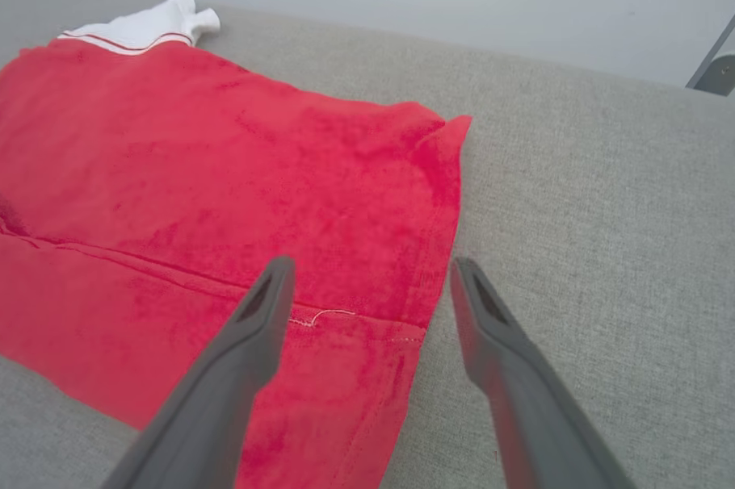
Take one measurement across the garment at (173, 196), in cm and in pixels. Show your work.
Real size ~ 25.3 cm
Opposite edges: (86, 402), (231, 63)
Size in the image = sqrt((231 - 86)**2 + (402 - 63)**2) = 369 px
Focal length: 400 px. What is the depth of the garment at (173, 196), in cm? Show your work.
Depth = focal length * real size / size in the image = 400 * 25.3 / 369 = 27.4 cm
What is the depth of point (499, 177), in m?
0.260
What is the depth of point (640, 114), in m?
0.297
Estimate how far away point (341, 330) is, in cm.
20.5
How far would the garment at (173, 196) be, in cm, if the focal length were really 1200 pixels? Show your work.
Depth = focal length * real size / size in the image = 1200 * 25.3 / 369 = 82.3 cm
